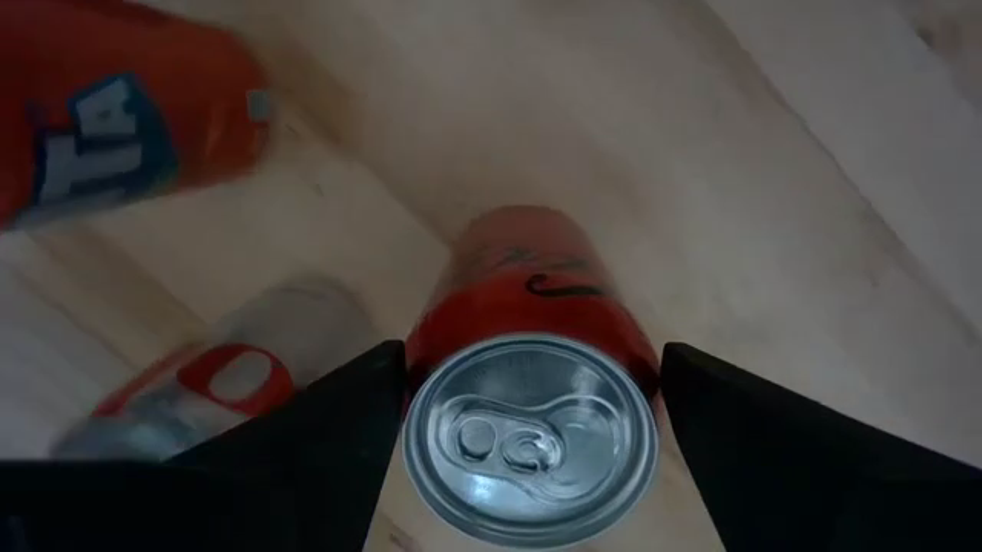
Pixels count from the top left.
range to the canned beverage at pixel column 530, row 436 from gripper tips ... 0.016 m.
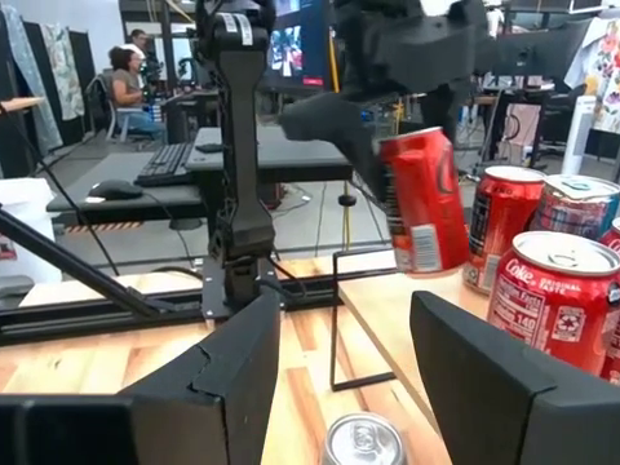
range to the slim can at pixel column 576, row 212 from gripper tips ... 0.278 m.
